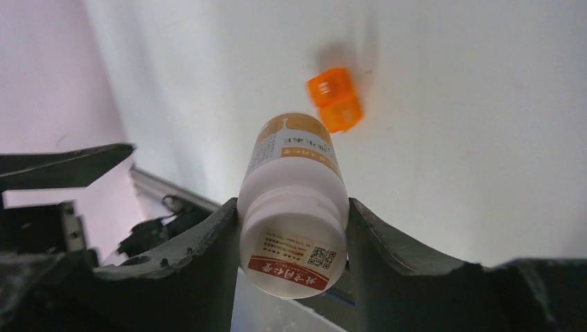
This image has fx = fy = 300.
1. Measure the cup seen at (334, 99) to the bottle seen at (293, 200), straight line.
About 0.202 m
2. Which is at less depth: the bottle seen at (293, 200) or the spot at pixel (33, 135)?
The bottle seen at (293, 200)
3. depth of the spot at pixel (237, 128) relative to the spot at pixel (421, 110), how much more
About 0.174 m
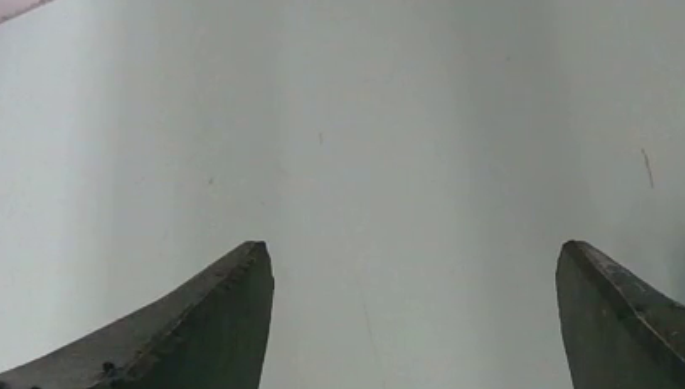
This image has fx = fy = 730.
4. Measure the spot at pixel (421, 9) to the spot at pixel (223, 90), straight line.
About 0.186 m
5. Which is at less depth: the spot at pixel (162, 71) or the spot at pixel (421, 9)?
The spot at pixel (421, 9)
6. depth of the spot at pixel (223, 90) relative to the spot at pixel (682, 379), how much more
About 0.541 m
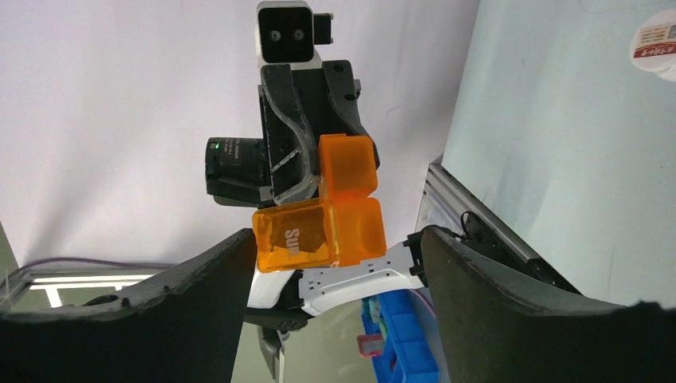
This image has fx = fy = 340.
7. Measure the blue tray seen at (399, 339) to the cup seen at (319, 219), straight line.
About 0.756 m
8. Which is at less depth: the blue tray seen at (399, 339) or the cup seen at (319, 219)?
The cup
